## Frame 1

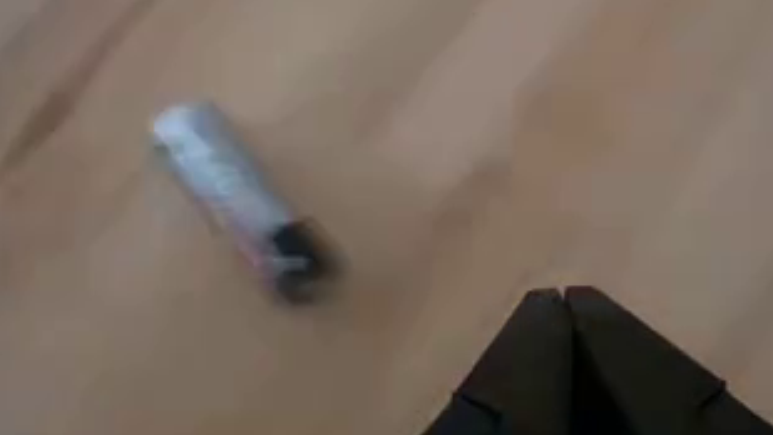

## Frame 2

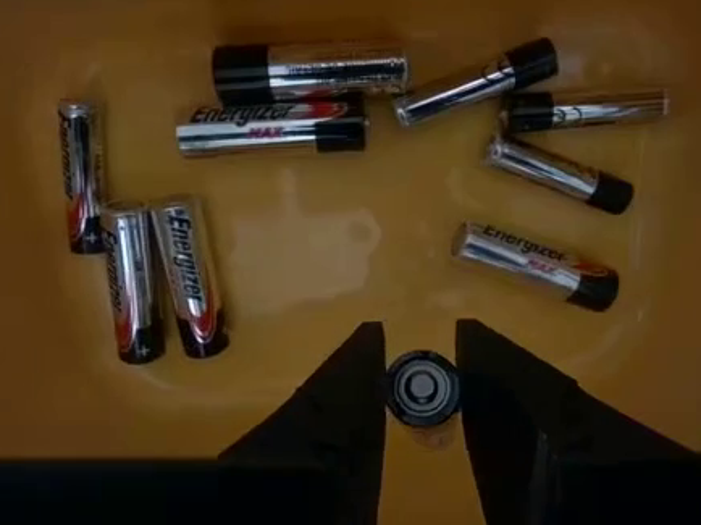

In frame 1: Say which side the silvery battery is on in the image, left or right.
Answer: Left
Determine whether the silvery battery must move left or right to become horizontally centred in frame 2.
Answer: Right
